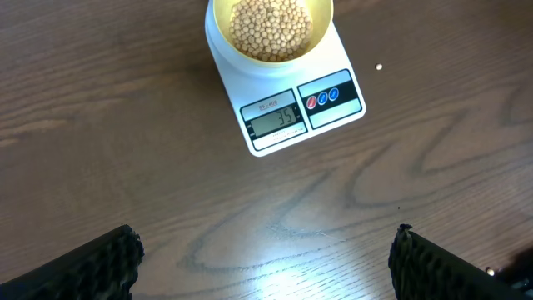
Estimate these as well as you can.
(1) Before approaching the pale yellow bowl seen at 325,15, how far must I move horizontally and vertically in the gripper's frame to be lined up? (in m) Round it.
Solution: Right: 0.06 metres and up: 0.08 metres
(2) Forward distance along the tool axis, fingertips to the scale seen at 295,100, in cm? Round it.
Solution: 24 centimetres
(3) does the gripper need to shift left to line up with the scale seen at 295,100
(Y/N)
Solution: N
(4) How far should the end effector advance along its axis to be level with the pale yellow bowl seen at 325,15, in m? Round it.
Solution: 0.24 metres
